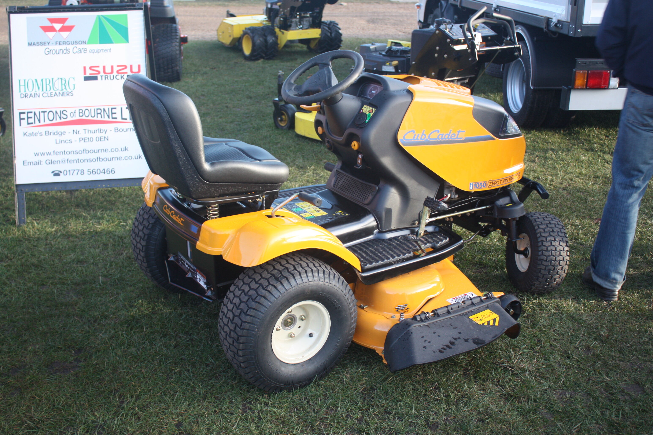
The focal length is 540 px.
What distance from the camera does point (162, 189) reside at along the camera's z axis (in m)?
2.73

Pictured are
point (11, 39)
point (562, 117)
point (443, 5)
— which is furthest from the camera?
point (443, 5)

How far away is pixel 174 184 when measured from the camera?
2.34 metres

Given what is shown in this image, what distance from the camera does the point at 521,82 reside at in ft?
20.6

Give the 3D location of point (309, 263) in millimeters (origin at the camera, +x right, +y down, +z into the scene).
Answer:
(-74, 201, 2350)

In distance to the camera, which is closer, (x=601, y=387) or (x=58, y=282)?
(x=601, y=387)

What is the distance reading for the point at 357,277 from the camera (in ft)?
8.91

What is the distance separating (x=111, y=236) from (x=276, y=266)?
200cm

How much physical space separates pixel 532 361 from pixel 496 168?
41.7 inches

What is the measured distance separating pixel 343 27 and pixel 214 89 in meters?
7.13

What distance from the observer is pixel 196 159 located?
223 centimetres

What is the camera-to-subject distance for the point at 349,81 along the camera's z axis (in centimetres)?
259

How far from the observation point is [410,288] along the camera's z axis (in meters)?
2.66

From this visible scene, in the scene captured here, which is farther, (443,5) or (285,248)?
(443,5)

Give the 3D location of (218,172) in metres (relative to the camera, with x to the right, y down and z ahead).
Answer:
(-0.46, -0.19, 2.30)

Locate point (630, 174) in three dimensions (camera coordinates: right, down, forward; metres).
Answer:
(1.60, -0.23, 2.86)

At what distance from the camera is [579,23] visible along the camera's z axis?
186 inches

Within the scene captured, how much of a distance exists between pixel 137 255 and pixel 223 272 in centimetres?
77

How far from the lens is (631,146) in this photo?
279 cm

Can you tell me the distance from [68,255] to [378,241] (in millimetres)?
2115

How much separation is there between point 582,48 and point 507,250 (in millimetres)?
3241

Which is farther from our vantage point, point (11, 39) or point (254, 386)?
point (11, 39)

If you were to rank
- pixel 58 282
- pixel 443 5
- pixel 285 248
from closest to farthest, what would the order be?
pixel 285 248, pixel 58 282, pixel 443 5
